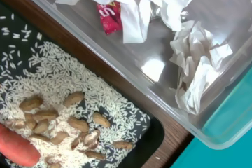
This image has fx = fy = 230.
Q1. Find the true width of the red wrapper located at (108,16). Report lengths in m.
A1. 0.020 meters

